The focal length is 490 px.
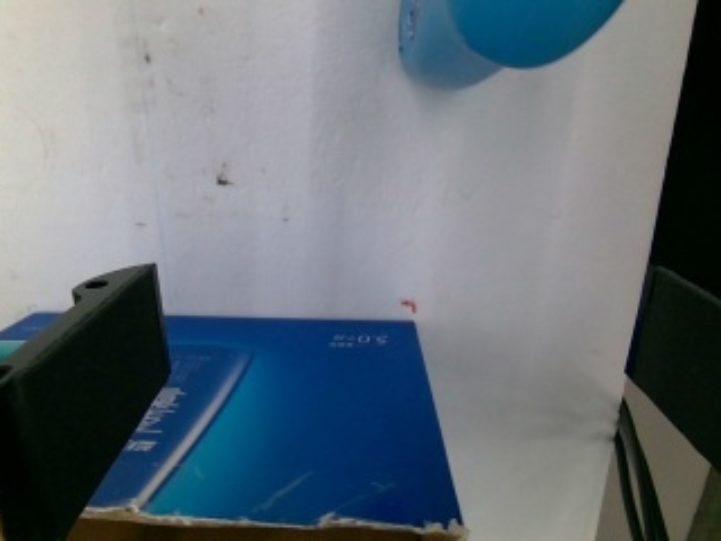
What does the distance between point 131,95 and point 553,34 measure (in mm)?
233

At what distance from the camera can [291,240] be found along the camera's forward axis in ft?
0.968

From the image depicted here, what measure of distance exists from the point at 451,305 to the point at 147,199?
0.641ft

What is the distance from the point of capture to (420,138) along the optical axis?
27.8 cm

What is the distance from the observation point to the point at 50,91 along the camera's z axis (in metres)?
0.269

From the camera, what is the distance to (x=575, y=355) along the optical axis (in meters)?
0.320

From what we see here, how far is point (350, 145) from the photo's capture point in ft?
0.914

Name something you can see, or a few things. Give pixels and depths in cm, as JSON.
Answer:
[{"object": "bottle", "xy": [508, 34], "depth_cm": 12.3}]

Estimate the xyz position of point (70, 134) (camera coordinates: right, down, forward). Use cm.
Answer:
(-16.6, -7.8, 27.6)

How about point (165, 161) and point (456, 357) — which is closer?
point (165, 161)

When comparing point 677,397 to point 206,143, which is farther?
point 206,143

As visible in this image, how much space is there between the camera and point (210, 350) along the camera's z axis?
10.44 inches

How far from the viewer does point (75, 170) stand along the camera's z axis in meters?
0.282

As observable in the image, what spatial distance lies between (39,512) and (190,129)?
24.6 cm

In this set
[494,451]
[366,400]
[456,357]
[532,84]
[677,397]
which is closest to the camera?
[677,397]

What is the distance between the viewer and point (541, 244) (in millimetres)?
297

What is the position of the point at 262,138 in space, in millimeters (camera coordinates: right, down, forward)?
(-56, -75, 277)

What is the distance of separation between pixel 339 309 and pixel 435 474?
14.6cm
